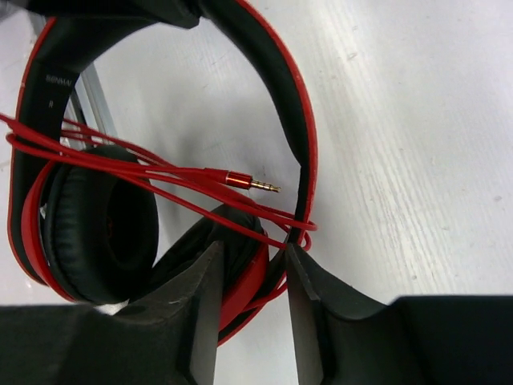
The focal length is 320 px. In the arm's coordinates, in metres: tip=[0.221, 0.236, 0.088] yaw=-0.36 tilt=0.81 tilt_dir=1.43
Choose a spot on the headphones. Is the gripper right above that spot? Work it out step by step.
Headphones: at (82, 226)
Where the gripper would land: (265, 236)
Offset right in the image ≈ -0.085 m
Offset up in the image ≈ 0.008 m
Image right, in the arm's axes = (cos(yaw), sin(yaw)) = (cos(-0.36), sin(-0.36)) = (0.936, -0.352)
Image up, in the arm's axes = (-sin(yaw), cos(yaw)) = (0.352, 0.936)
Move = offset right * image right + offset up * image up = -0.085 * (0.936, -0.352) + 0.008 * (0.352, 0.936) = (-0.077, 0.037) m
Target = tip + move = (0.221, 0.236) + (-0.077, 0.037) = (0.144, 0.273) m
Distance to move = sqrt((-0.077)^2 + 0.037^2) = 0.085 m
Lined up (within 0.02 m)? 0.085 >= 0.02, so no
